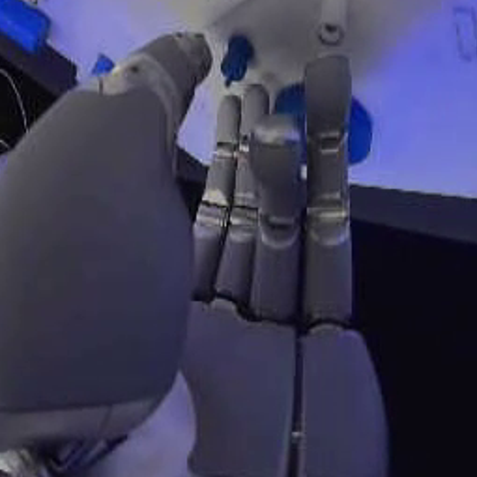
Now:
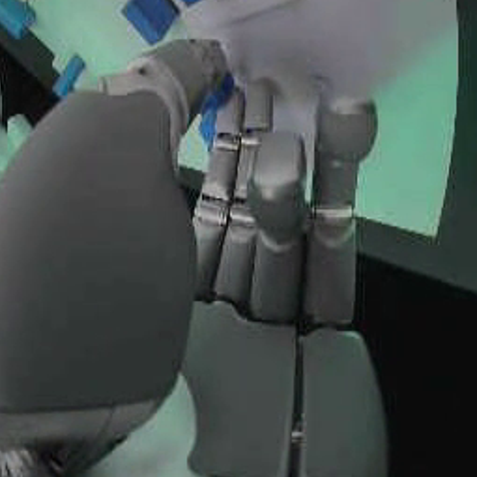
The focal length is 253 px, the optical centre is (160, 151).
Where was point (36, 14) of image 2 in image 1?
[50, 18]
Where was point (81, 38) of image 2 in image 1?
[108, 29]
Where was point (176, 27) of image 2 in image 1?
out of view
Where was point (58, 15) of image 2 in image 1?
[76, 10]
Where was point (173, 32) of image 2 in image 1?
out of view
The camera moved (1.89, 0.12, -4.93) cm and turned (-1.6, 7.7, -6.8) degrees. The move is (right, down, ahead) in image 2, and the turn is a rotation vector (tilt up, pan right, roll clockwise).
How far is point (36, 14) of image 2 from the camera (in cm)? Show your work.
In image 1: (50, 18)
Lens distortion: too large to triangulate
Estimated depth ≈ 24.9 cm
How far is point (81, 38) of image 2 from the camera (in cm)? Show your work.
In image 1: (108, 29)
Lens distortion: too large to triangulate
Estimated depth ≈ 23.1 cm
